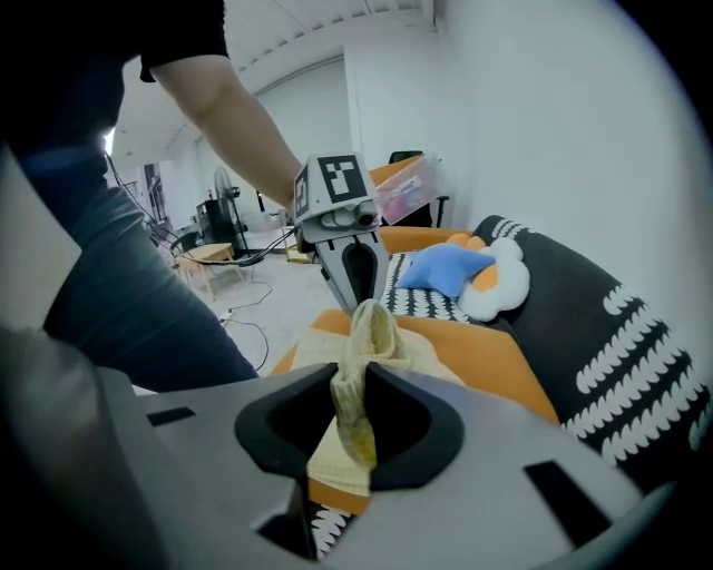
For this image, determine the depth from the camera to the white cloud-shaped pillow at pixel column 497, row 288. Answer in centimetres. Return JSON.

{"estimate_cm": 42.1}

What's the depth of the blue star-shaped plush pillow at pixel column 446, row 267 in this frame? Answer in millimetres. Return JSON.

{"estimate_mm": 529}

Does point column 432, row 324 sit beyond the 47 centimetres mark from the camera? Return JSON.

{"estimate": false}

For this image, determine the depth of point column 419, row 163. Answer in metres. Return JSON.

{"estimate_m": 0.959}

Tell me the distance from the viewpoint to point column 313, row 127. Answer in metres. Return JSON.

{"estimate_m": 1.527}

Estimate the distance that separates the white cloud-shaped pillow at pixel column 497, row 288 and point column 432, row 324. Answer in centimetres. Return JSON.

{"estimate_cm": 29.0}

